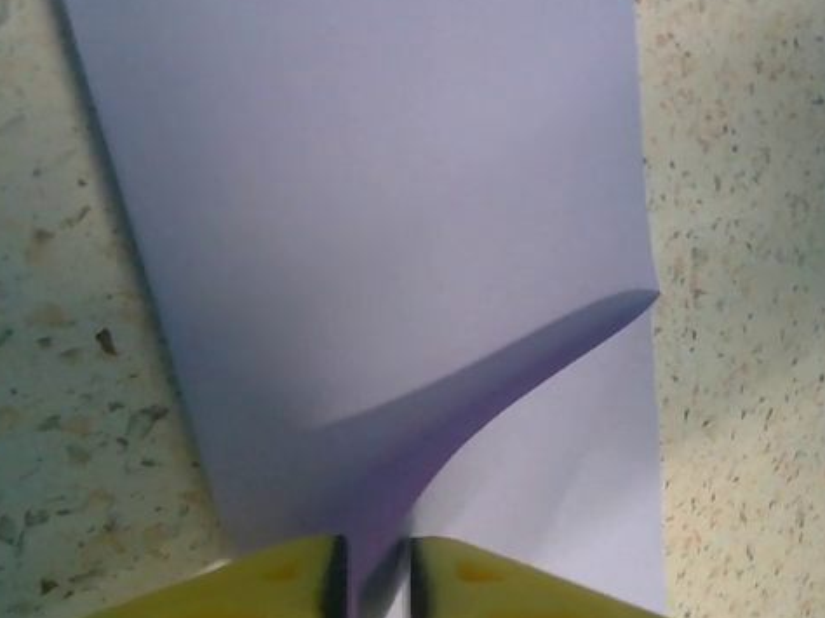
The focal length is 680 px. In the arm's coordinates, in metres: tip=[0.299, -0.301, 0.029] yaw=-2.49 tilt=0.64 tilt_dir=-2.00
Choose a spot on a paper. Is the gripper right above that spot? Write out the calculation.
Paper: at (368, 166)
Where the gripper would land: (317, 520)
Offset right in the picture ≈ 0.008 m
Offset up in the picture ≈ 0.055 m
Picture right, in the arm's axes = (cos(yaw), sin(yaw)) = (cos(-2.49), sin(-2.49)) = (-0.795, -0.606)
Picture up, in the arm's axes = (-sin(yaw), cos(yaw)) = (0.606, -0.795)
Move = offset right × picture right + offset up × picture up = 0.008 × (-0.795, -0.606) + 0.055 × (0.606, -0.795) = (0.027, -0.049) m
Target = tip + move = (0.299, -0.301) + (0.027, -0.049) = (0.326, -0.350) m
Length of the move = √(0.027² + (-0.049)²) = 0.056 m
Lined up (within 0.02 m)? 0.056 ≥ 0.02, so no
